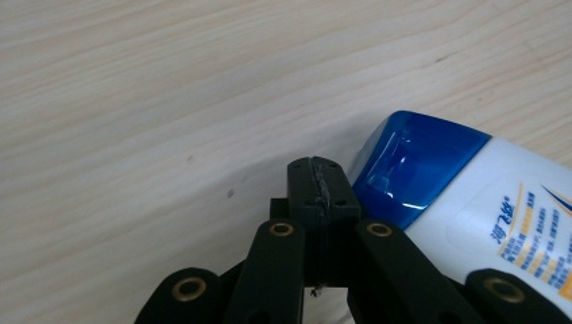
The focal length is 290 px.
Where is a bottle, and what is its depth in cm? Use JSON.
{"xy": [458, 188], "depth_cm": 9.5}
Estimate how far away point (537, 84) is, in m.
0.140
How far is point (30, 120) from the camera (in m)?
0.126
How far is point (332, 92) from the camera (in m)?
0.135
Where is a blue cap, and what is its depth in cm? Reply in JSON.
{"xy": [420, 147], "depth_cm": 10.1}
